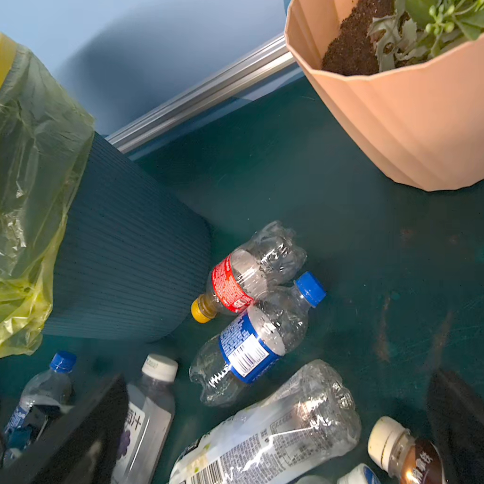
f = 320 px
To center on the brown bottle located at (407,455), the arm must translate right.
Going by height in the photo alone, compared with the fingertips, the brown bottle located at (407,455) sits lower.
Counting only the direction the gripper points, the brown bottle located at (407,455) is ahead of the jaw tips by 6.3cm.
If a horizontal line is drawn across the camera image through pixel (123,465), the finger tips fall above it.
